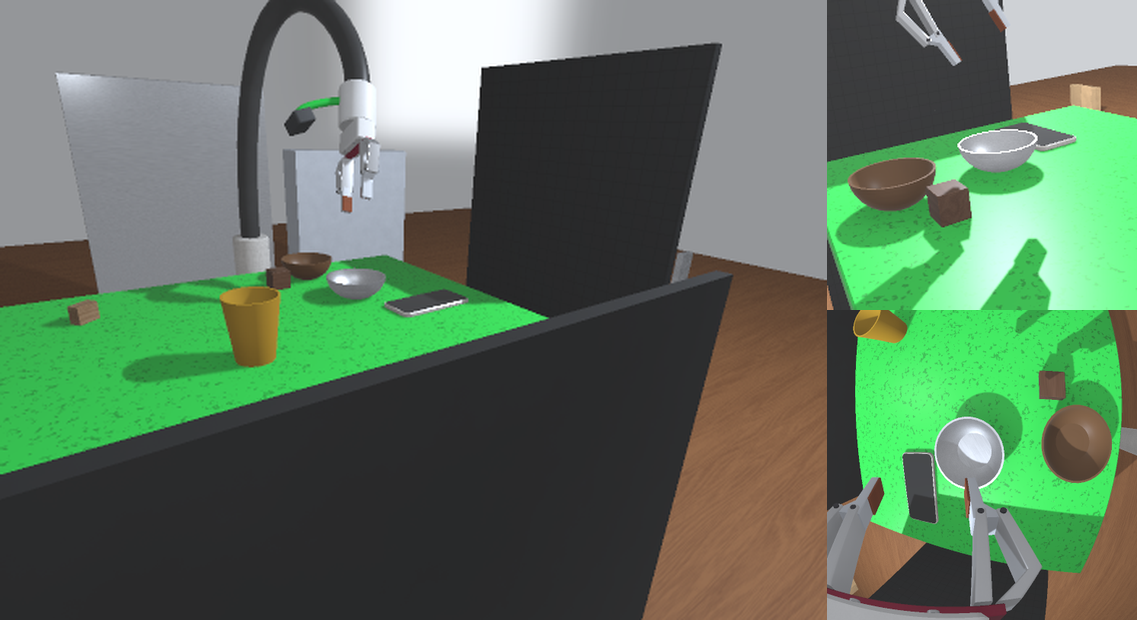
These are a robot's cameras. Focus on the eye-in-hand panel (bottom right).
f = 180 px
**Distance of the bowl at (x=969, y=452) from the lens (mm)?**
Around 305mm.

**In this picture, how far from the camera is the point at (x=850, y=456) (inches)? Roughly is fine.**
Close to 22in.

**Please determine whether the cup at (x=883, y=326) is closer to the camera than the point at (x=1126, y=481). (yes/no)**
Yes.

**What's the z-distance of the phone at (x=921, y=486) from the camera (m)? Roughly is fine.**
Estimated at 0.34m.

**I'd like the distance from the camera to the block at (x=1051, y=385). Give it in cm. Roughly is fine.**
Roughly 22cm from the viewpoint.

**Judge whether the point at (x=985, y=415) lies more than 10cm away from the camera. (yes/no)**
Yes.

